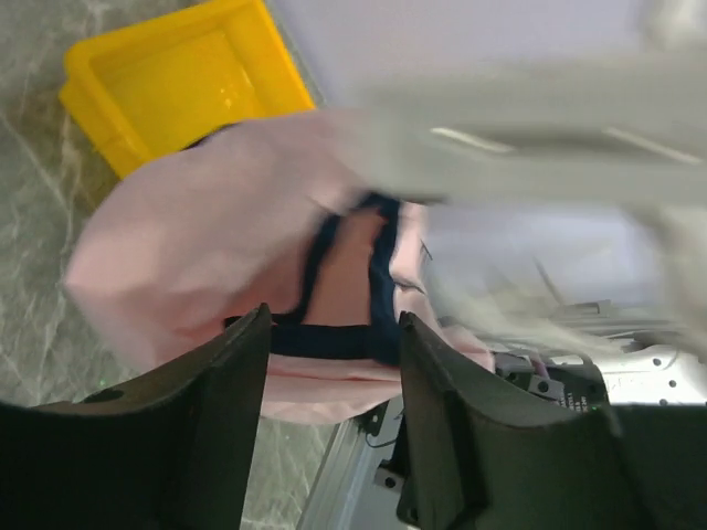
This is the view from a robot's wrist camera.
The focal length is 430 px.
Of the spot at pixel 375,444 and the spot at pixel 276,51, the shallower in depth is the spot at pixel 276,51.
Of the spot at pixel 35,371 and the spot at pixel 40,460, the more remote from the camera is the spot at pixel 35,371.
The spot at pixel 92,55 and the spot at pixel 35,371 sit about 229mm from each other.
